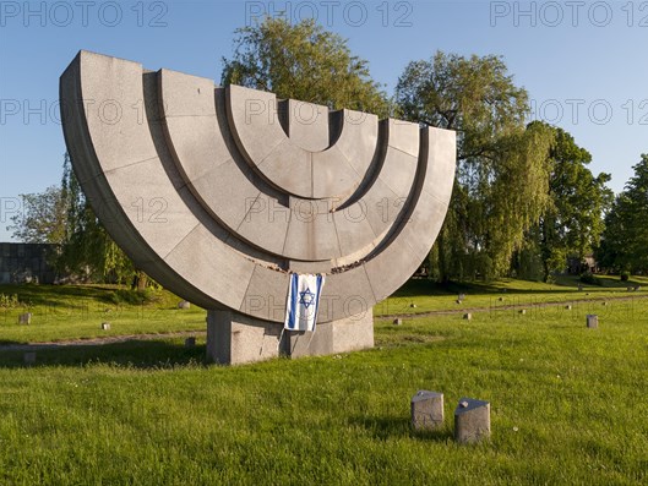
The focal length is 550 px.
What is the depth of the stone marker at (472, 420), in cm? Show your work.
Edge pixels: (472, 398), (472, 443)
Physical size parallel to the image plane ≈ 36.9 cm
Size in the image = 443 − 398 = 45 px
Depth = focal length × physical size / size in the image = 550 × 36.9 / 45 = 451.0 cm
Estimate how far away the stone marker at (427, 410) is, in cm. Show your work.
Edge pixels: (427, 390), (427, 430)
Physical size parallel to the image plane ≈ 34.9 cm
Size in the image = 430 − 390 = 40 px
Depth = focal length × physical size / size in the image = 550 × 34.9 / 40 = 479.9 cm
